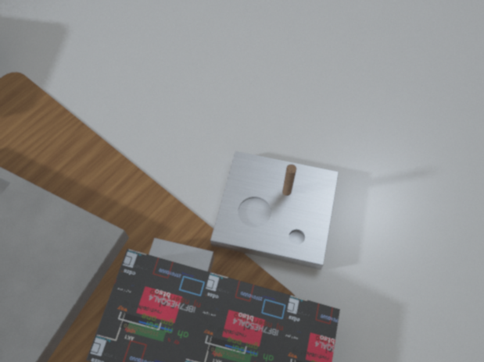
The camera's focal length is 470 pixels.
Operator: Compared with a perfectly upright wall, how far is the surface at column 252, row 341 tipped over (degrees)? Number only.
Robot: 80
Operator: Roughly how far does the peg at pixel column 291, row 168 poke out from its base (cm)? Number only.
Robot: 5
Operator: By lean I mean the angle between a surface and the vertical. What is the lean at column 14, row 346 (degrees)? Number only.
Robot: 90
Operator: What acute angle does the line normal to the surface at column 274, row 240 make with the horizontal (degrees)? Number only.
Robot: 90
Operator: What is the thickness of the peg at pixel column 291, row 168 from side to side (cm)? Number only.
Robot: 1
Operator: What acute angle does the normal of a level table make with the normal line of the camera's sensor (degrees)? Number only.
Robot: 27
